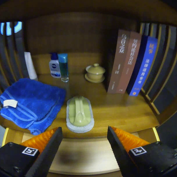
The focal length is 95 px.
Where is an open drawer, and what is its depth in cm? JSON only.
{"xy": [84, 157], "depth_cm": 25.3}
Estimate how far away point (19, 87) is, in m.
0.25
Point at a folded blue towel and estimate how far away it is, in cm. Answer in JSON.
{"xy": [32, 104], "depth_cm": 22.2}
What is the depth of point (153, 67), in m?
0.27
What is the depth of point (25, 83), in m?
0.28
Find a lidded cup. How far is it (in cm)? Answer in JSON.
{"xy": [95, 73], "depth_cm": 37.5}
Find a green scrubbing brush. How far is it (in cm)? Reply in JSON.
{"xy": [80, 114], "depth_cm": 22.0}
